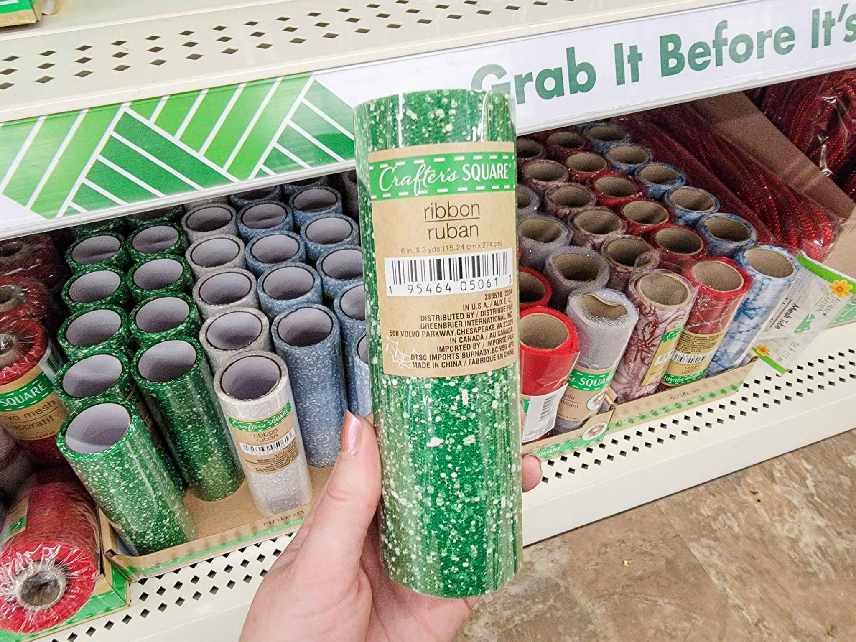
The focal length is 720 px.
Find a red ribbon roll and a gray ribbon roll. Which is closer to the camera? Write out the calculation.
Red ribbon roll: at (615, 189), depth ≈ 59.8 cm
Gray ribbon roll: at (265, 431), depth ≈ 42.2 cm
Compare the depths: 42.2 < 59.8
Answer: gray ribbon roll
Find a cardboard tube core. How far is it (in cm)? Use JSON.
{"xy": [98, 428], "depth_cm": 41.4}
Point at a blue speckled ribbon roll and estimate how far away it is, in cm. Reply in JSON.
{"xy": [315, 377], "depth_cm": 45.8}
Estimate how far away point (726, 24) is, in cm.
36.9
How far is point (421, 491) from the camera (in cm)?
32.3
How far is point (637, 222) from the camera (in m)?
0.563
